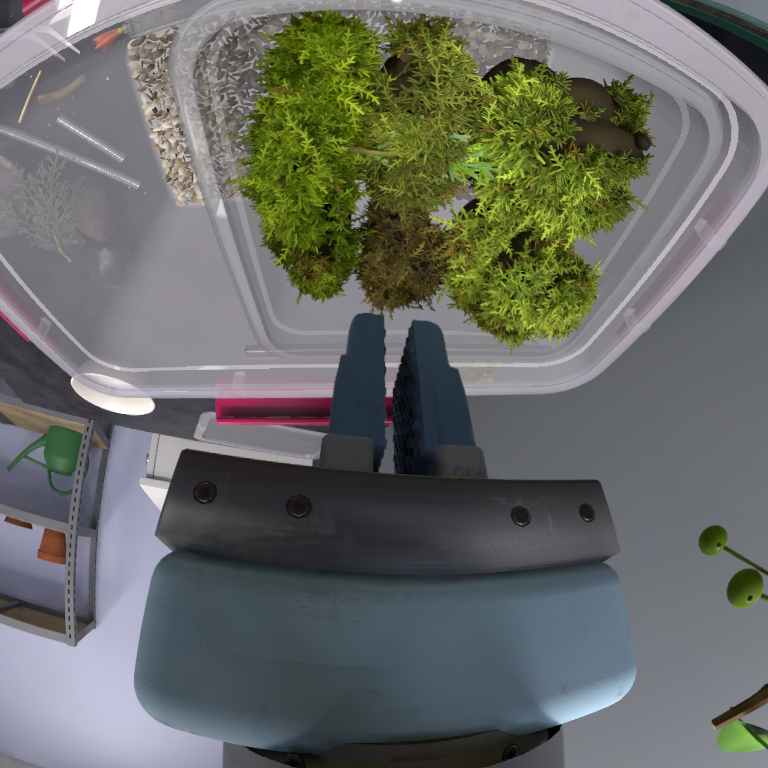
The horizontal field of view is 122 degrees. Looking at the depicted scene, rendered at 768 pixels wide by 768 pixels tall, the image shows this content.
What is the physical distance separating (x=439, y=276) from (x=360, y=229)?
3.9cm

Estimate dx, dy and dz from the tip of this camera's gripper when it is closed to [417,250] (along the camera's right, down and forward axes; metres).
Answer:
(0.011, -0.042, 0.001)

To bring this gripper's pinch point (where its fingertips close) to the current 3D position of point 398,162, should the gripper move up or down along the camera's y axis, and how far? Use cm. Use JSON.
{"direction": "up", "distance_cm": 5.6}

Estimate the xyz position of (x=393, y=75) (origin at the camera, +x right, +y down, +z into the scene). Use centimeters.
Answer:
(0.3, -9.3, 8.1)

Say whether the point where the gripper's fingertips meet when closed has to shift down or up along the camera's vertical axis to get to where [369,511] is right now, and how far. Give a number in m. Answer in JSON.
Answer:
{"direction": "down", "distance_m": 0.032}

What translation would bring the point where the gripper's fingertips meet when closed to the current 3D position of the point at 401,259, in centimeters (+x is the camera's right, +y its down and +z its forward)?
(0.5, -4.0, 0.6)

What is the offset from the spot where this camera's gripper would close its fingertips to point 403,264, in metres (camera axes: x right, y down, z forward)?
(0.006, -0.038, 0.007)

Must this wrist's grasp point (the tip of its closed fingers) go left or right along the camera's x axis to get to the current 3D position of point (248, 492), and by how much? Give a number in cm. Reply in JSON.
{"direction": "left", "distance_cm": 2.6}

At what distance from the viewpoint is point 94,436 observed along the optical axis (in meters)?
1.28

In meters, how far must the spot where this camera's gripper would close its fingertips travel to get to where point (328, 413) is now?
0.06

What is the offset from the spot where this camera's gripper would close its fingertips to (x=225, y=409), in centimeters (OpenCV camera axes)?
(-8.6, 2.3, 4.7)

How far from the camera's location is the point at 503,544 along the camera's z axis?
0.06 meters

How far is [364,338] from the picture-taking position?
105 mm

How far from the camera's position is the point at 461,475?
0.08 metres

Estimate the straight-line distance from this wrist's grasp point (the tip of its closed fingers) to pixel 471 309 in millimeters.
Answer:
56

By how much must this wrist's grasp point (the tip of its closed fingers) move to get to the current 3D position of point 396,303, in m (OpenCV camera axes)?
(0.004, -0.026, 0.024)

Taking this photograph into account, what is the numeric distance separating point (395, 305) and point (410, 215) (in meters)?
0.04

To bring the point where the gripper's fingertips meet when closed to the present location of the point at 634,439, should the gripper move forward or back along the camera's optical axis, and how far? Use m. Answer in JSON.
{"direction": "forward", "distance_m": 0.137}

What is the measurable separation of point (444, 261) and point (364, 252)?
35 mm

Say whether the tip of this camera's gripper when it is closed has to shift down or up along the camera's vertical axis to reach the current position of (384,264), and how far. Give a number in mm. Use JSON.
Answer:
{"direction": "up", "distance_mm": 38}
